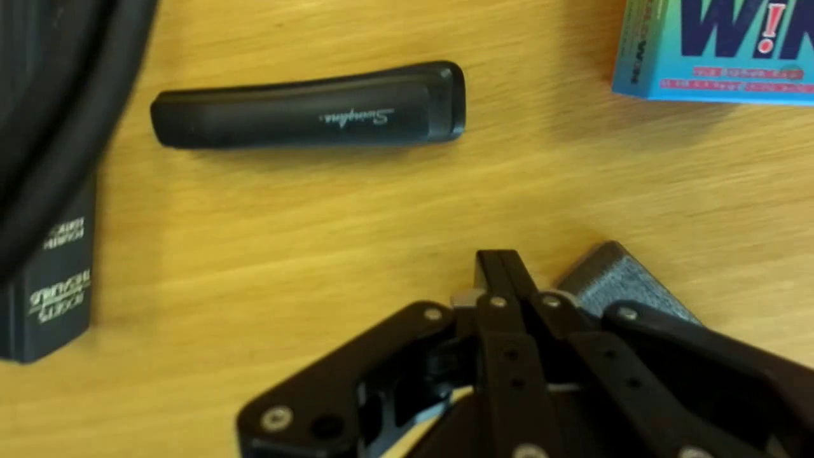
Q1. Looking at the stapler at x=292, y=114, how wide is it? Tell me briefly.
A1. The stapler at x=292, y=114: about 3.4 centimeters.

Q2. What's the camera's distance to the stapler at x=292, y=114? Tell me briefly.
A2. The camera is 22.9 centimeters from the stapler at x=292, y=114.

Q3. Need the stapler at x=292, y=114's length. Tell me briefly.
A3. About 16.5 centimeters, I think.

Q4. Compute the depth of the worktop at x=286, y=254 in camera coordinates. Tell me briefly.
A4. 30.7 centimeters from the camera.

